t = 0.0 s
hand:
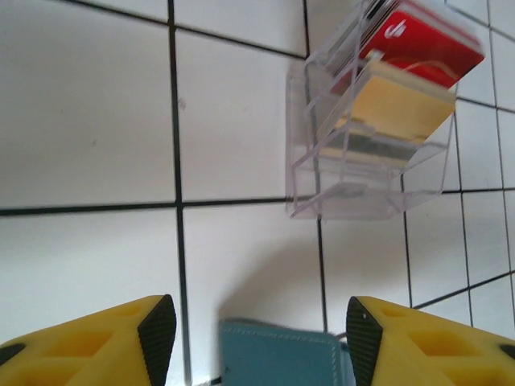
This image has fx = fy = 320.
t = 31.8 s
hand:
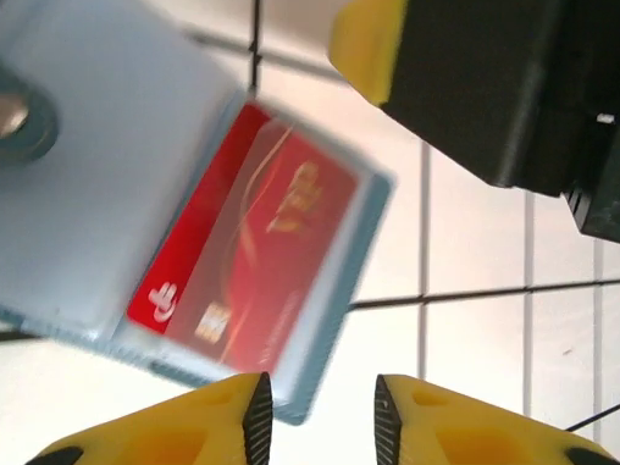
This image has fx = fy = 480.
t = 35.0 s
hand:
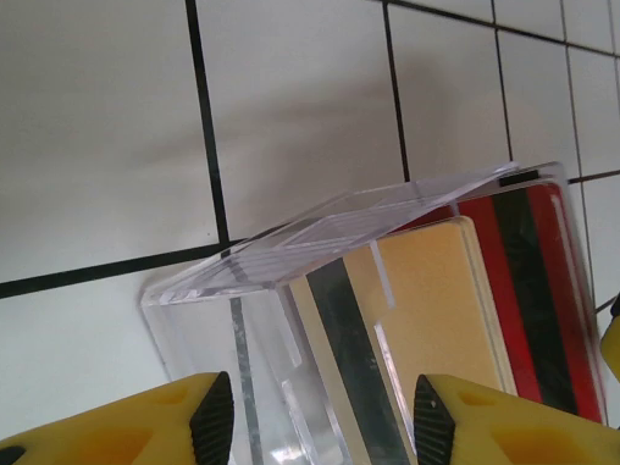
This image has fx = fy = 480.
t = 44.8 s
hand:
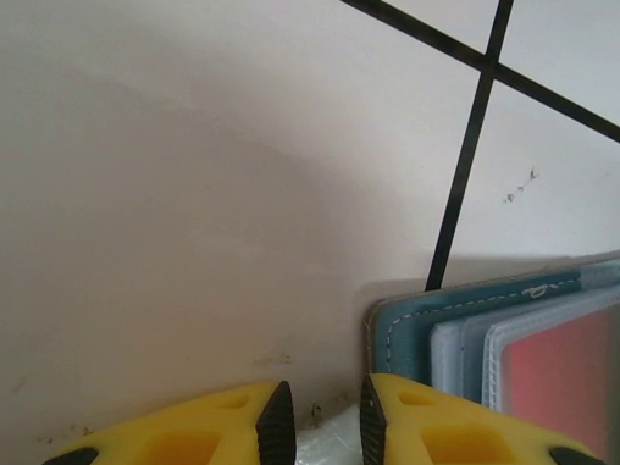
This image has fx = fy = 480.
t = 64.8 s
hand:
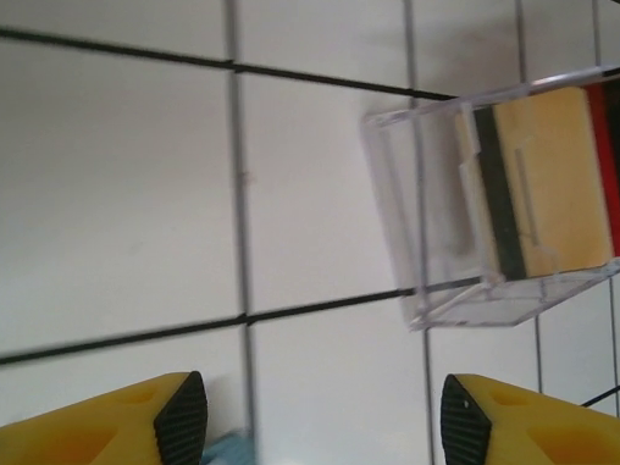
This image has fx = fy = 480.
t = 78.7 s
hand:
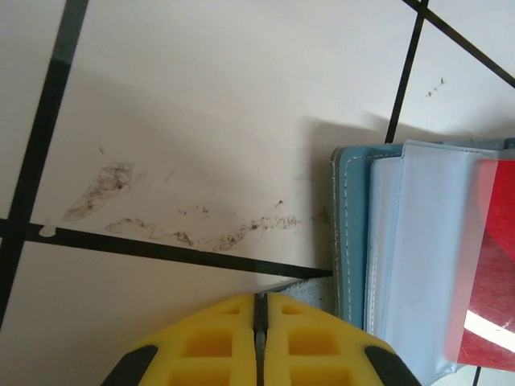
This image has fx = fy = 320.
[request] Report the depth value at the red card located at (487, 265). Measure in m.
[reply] 0.117 metres.
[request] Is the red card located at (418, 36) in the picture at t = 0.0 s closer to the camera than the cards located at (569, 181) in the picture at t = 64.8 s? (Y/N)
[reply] Y.
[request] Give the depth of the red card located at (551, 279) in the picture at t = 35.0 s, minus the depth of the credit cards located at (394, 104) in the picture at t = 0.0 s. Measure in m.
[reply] -0.039 metres.
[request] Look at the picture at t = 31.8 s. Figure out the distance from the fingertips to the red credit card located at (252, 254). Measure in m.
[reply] 0.079 metres.
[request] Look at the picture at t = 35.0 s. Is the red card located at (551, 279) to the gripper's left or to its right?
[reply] Right.
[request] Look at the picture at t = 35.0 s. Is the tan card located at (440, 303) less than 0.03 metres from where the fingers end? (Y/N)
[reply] N.
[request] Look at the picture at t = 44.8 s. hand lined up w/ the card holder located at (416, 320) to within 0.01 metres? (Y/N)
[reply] N.
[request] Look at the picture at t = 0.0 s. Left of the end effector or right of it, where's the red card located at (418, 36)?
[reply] Right.
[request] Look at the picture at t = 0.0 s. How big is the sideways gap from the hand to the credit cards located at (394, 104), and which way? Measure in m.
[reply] Right: 0.081 metres.
